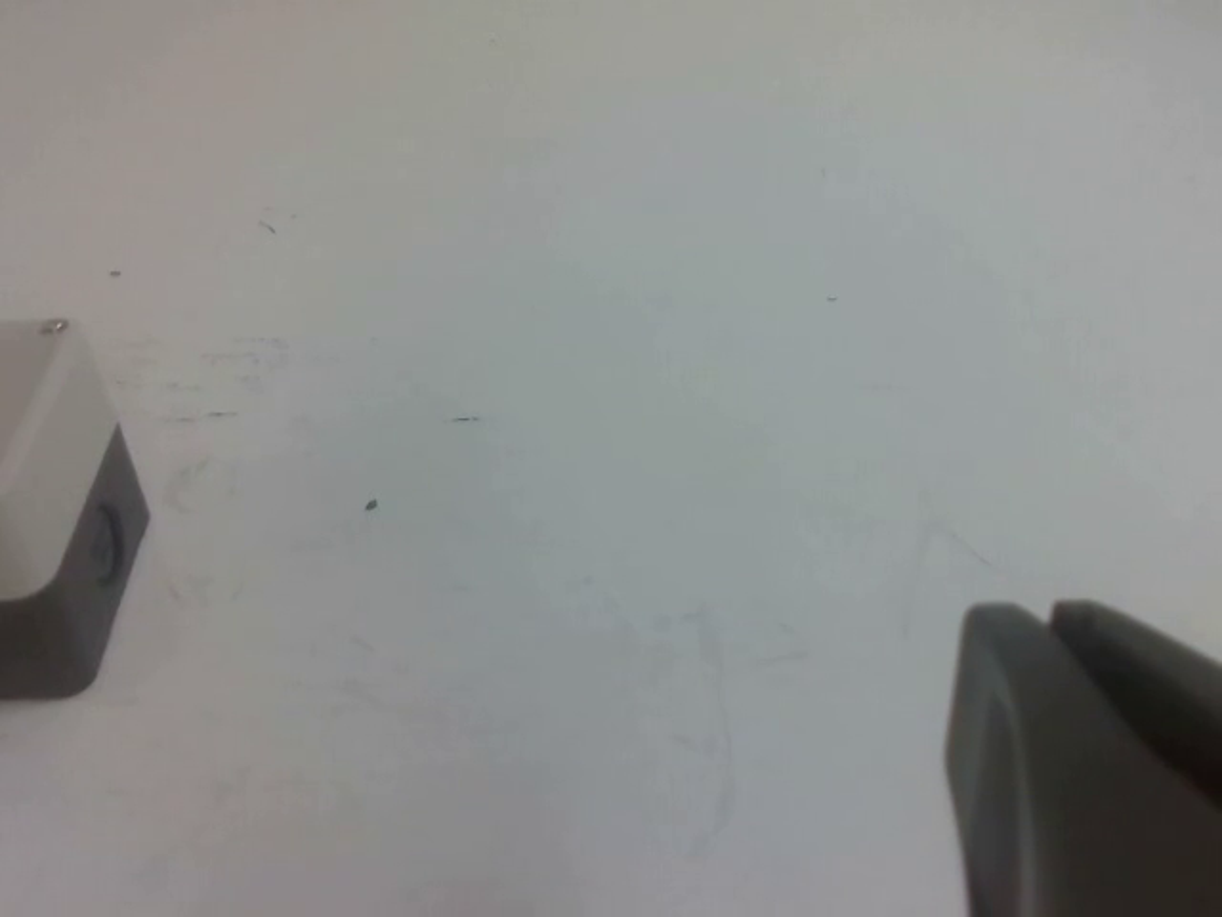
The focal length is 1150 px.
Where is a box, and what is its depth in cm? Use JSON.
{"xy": [56, 505], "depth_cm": 26.8}
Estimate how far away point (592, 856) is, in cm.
24.5
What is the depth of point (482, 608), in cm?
30.0
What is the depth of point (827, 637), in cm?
28.9
